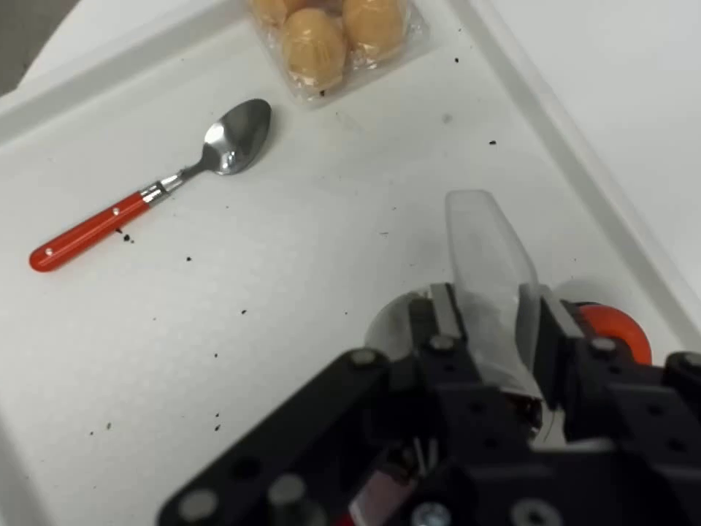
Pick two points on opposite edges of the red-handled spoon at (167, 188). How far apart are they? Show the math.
Real size: about 18.3 cm
Endpoints: (54, 270), (272, 114)
Size in pixels = sqrt((272 - 54)^2 + (270 - 114)^2) = 268 px
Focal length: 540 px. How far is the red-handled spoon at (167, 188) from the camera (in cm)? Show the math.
Depth = focal length * real size / size in pixels = 540 * 18.3 / 268 = 36.9 cm
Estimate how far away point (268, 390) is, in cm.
35.6
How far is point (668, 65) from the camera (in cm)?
41.8
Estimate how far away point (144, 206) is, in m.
0.37
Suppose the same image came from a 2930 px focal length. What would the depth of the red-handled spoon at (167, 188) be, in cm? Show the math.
Depth = focal length * real size / size in pixels = 2930 * 18.3 / 268 = 200.1 cm
